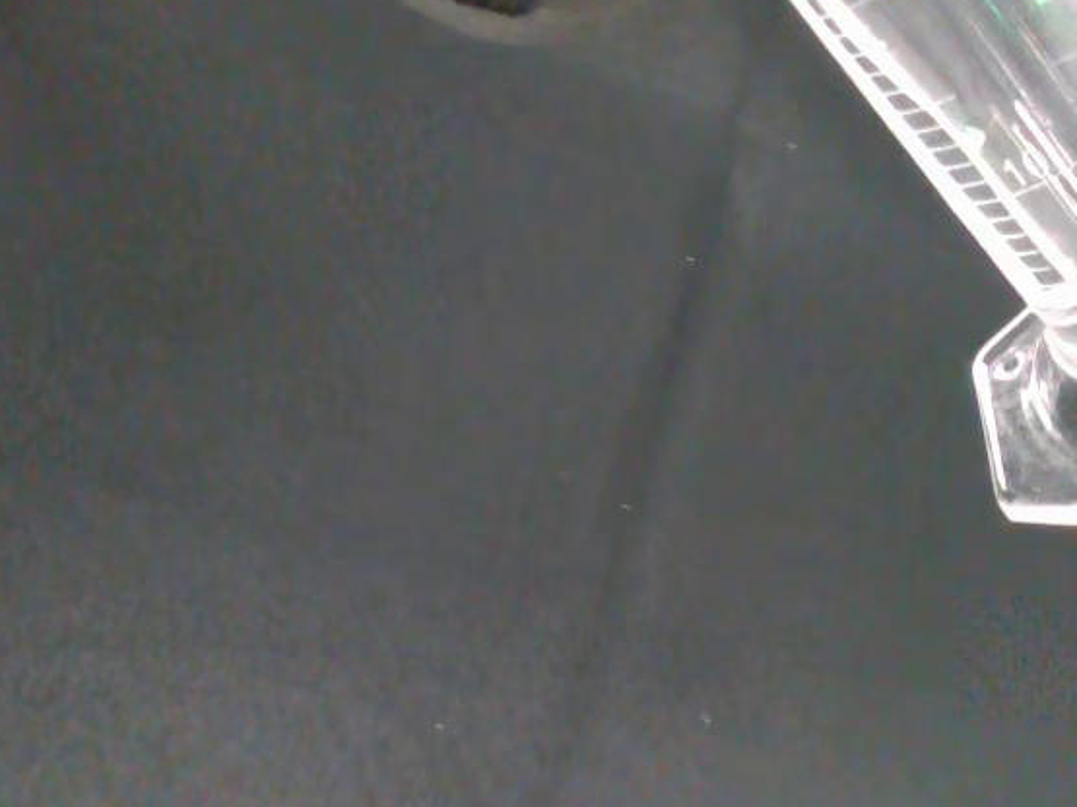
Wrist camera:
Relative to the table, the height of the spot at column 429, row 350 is 0.0 cm.
